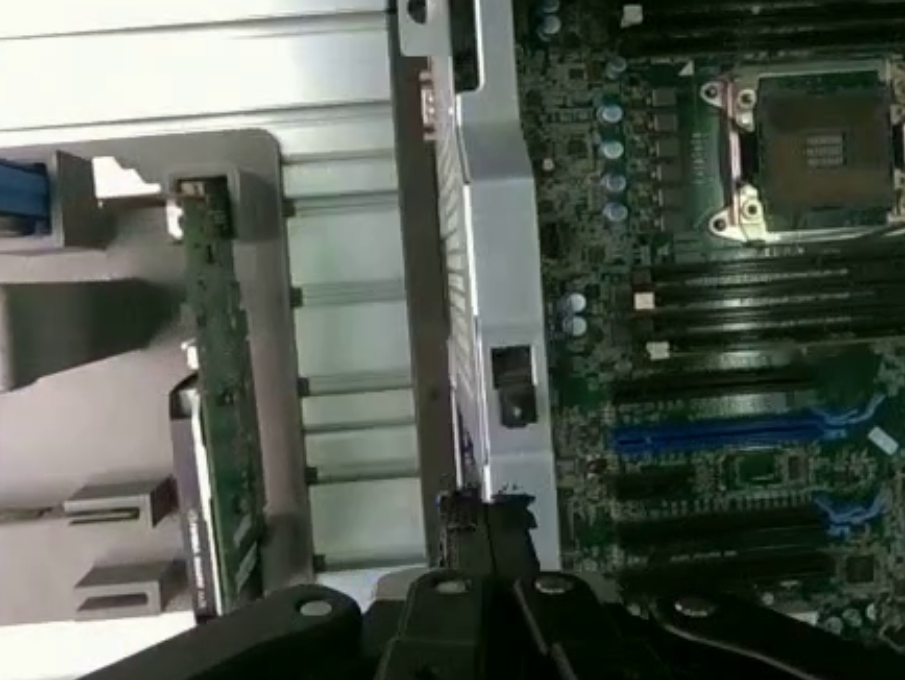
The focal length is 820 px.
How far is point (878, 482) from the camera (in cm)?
35.6
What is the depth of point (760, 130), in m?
0.348
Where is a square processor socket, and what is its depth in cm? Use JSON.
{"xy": [826, 142], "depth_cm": 35.0}
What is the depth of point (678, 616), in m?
0.102
